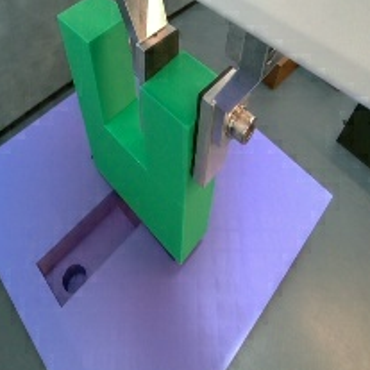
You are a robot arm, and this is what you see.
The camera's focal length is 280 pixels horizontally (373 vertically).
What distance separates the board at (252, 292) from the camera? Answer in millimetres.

About 202 mm.

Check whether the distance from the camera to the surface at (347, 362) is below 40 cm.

yes

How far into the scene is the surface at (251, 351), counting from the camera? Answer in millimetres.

235 mm or so.

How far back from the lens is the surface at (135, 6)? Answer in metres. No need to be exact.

0.12 m, roughly.

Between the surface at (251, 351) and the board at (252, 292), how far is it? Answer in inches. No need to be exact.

Somewhere around 2 in.

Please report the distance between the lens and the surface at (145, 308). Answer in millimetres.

Roughly 189 mm.

